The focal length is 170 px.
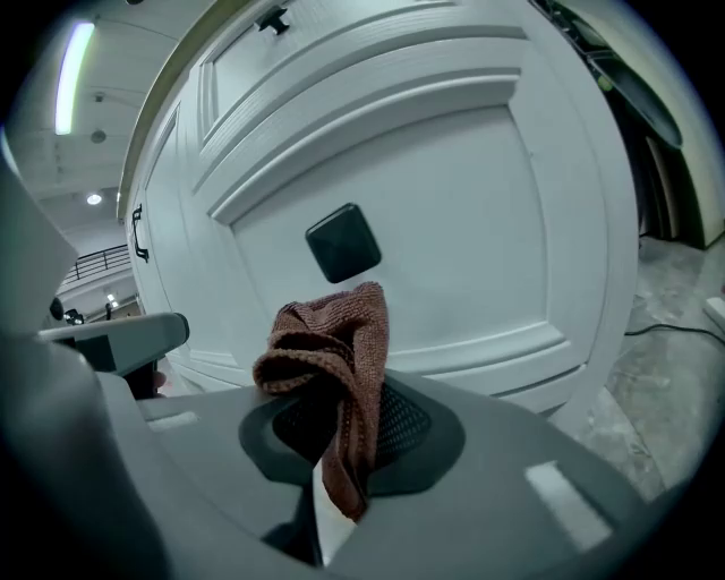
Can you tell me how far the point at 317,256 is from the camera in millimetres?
80

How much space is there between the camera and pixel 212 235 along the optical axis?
0.377 feet

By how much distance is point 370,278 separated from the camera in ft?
0.309

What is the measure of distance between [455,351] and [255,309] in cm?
14.8

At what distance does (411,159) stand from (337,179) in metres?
0.040

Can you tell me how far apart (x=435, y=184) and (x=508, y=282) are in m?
0.064

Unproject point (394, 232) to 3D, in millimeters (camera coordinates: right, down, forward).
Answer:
(17, -26, 84)

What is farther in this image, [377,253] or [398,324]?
[398,324]

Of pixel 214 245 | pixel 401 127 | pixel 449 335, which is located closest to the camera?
pixel 401 127

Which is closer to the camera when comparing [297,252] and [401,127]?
[401,127]

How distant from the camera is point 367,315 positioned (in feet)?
0.255

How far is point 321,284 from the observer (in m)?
0.105

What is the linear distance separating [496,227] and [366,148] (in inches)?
3.01

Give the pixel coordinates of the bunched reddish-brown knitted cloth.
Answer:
(330,361)

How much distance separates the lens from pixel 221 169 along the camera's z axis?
0.308ft

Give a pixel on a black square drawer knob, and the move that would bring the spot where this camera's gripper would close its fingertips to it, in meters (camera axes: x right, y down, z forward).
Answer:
(343, 242), offset (-0.001, -0.072, -0.031)

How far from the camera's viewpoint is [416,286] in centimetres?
8.9

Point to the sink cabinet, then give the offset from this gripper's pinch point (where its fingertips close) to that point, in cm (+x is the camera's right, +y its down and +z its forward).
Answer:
(453,227), offset (5.2, -8.1, -3.1)

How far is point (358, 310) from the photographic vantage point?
0.077 m

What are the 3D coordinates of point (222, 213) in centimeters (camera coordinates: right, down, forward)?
(-10.7, -5.5, 10.5)
